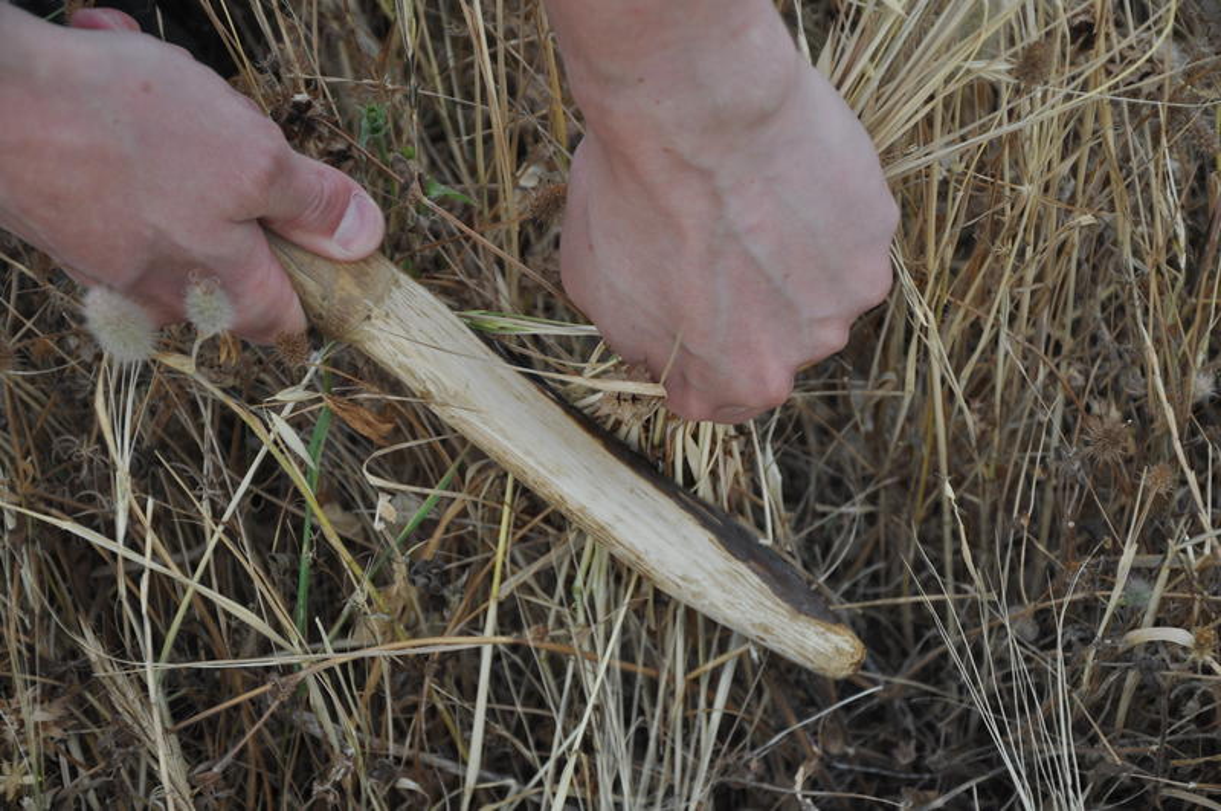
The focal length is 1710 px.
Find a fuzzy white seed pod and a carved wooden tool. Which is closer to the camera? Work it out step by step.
Fuzzy white seed pod: pixel (119, 326), depth: about 45.8 cm
Carved wooden tool: pixel (570, 462), depth: about 50.3 cm
Depths: 45.8 < 50.3
Answer: fuzzy white seed pod
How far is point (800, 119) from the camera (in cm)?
43.5
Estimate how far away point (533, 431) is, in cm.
50.0
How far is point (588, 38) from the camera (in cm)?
41.1
